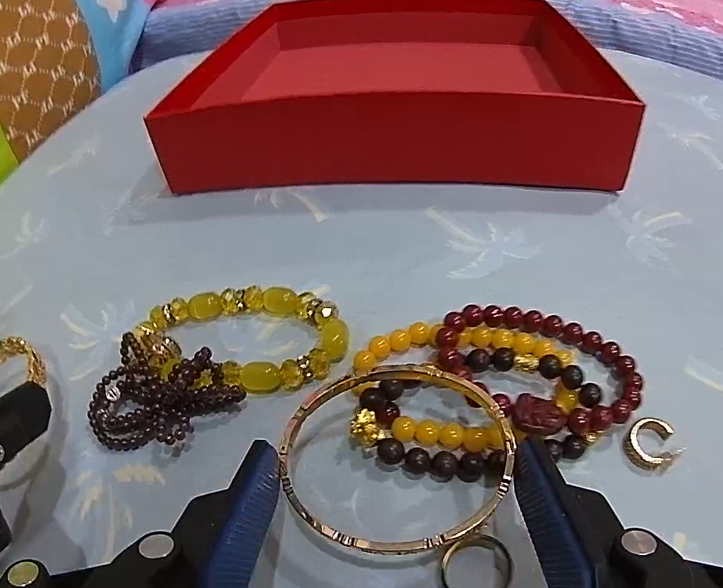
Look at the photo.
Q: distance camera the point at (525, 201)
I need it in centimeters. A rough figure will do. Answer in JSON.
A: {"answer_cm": 21}
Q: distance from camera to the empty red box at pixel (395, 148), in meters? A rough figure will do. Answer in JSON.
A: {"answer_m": 0.22}
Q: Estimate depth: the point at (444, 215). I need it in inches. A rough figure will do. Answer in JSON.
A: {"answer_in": 8}
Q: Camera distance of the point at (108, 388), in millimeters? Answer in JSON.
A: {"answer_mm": 160}
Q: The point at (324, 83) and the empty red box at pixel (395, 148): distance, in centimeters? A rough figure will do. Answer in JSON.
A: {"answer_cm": 15}
